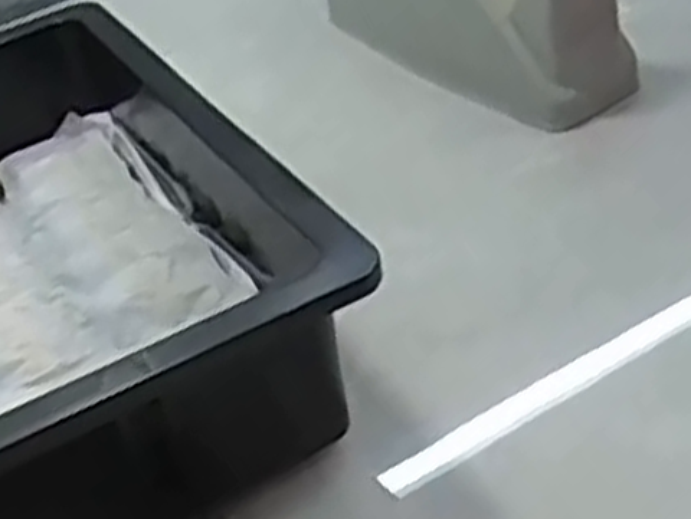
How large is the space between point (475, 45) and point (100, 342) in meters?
0.28

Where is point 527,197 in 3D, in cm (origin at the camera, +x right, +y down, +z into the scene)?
(9.1, -3.1, 56.9)

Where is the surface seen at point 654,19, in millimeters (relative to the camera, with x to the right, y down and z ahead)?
(185, -144, 684)

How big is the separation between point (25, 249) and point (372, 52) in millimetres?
264

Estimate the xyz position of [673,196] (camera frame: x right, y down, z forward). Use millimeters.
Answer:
(153, -29, 530)

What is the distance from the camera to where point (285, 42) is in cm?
74.7

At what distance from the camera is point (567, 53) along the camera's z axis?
0.60 metres

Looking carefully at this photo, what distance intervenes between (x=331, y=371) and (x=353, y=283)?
0.160 ft

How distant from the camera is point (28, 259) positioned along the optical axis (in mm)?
533

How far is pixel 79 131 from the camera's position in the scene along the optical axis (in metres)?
0.61

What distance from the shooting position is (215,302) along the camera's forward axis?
0.48 m

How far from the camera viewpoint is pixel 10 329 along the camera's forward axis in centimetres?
49.5

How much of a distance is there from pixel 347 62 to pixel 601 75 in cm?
16.1

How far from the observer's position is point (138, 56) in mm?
552

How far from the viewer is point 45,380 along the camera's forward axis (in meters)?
0.47

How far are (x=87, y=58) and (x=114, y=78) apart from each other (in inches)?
0.71

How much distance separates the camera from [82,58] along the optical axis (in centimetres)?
59.1
